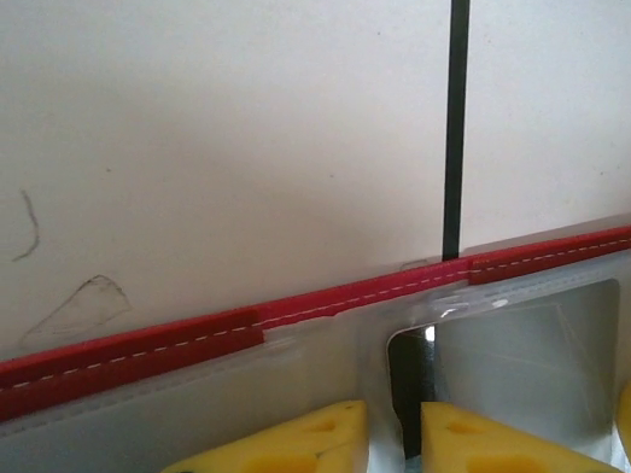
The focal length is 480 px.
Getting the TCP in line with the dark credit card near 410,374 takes 4 mm right and 8 mm up.
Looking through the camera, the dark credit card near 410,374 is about 94 mm away.
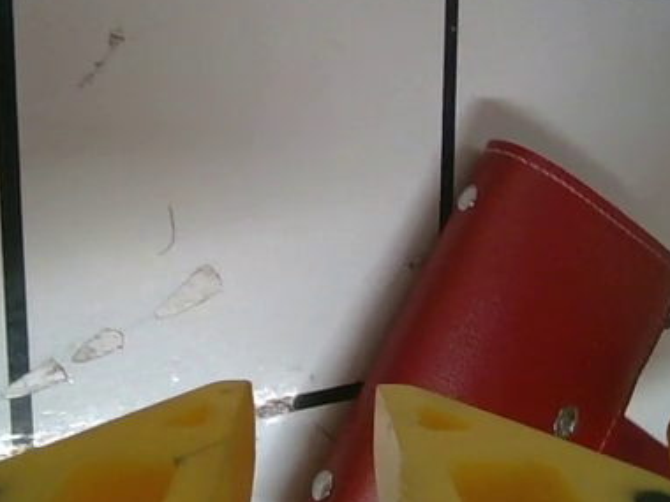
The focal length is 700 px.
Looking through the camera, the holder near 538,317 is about 164 mm away.
